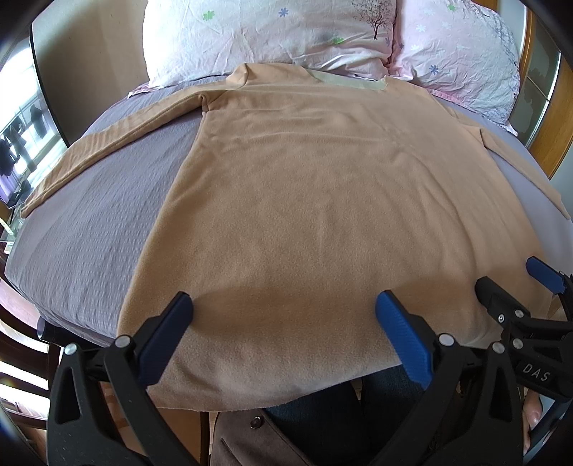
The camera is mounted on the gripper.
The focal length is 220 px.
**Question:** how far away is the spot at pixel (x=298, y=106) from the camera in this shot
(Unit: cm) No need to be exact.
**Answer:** Roughly 24 cm.

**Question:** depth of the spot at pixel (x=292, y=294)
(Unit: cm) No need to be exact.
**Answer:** Roughly 11 cm.

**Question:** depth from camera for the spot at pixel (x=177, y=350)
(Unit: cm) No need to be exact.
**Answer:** Roughly 9 cm.

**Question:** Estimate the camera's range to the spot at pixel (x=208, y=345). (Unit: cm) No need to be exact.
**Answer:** Roughly 10 cm.

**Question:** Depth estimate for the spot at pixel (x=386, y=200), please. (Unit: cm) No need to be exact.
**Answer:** Roughly 15 cm.

